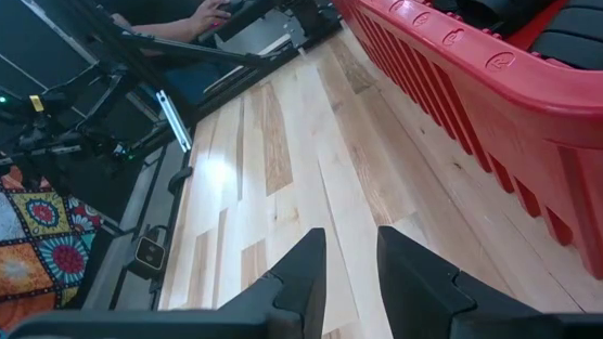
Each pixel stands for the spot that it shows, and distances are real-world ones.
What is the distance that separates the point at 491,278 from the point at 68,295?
2.417 metres

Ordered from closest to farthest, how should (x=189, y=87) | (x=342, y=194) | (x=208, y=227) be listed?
(x=342, y=194)
(x=208, y=227)
(x=189, y=87)

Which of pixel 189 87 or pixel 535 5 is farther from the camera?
pixel 189 87

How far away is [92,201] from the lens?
8.350 ft

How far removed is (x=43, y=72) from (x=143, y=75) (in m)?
2.618

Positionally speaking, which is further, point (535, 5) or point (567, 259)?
point (535, 5)

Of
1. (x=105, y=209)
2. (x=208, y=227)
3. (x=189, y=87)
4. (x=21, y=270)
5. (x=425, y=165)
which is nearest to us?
(x=425, y=165)

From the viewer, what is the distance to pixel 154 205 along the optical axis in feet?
2.269

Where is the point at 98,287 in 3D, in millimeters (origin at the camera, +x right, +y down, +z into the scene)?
(-1267, 740, 2237)

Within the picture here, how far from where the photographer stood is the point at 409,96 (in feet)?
1.534

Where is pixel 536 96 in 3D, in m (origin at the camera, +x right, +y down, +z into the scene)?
(0.076, -0.024, 0.111)

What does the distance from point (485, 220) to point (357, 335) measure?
0.147 m

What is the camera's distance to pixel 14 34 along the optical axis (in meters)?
2.725

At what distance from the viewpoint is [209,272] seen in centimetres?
46.2

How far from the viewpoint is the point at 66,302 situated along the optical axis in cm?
203.6

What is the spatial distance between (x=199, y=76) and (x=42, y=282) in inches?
69.82

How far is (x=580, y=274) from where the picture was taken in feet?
0.749

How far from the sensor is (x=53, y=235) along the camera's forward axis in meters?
2.143

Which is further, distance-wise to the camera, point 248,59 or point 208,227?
point 248,59

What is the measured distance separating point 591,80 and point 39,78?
3.380 metres

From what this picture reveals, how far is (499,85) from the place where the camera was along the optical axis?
4.88 inches

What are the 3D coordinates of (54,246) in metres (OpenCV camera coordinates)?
(-1.448, 0.455, 2.123)

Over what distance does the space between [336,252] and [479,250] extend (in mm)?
140
